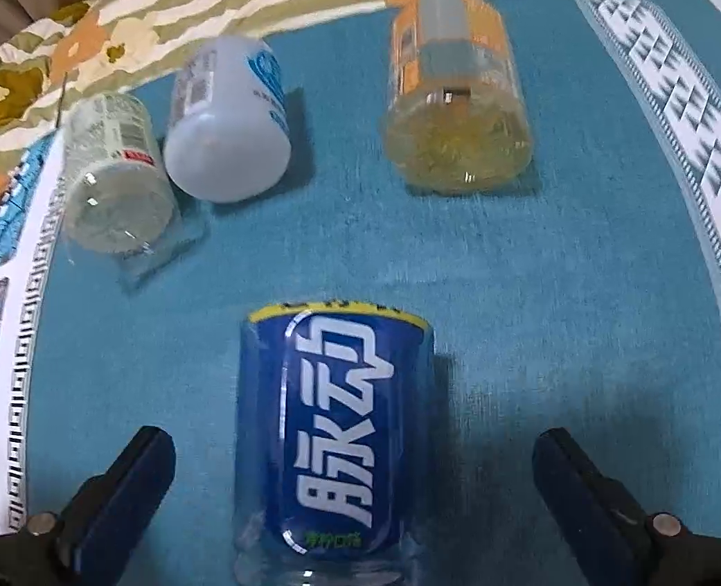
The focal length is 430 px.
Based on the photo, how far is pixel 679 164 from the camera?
16.2 cm

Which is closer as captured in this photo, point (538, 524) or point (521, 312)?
point (538, 524)

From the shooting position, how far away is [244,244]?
205 mm

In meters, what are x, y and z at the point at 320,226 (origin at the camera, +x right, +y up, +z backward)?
(-0.019, 0.031, -0.197)

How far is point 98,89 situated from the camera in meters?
0.67

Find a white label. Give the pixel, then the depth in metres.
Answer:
[107,130], 0.188 metres

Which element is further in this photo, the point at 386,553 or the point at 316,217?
the point at 316,217

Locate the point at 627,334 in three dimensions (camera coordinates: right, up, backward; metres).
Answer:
(0.107, -0.016, -0.146)

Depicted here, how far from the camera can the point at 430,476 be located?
0.15 meters

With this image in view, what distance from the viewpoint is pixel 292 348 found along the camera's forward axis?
0.11 meters

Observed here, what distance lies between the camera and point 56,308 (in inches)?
9.11

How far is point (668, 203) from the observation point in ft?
0.52

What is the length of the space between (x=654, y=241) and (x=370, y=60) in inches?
7.35

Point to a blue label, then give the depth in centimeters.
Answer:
(336,449), 9.9 centimeters

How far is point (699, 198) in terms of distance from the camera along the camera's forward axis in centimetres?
15.4

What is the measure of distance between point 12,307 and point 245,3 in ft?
2.19

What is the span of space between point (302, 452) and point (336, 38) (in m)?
0.26

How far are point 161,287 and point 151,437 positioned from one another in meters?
0.13

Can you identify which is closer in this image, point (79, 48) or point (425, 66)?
point (425, 66)
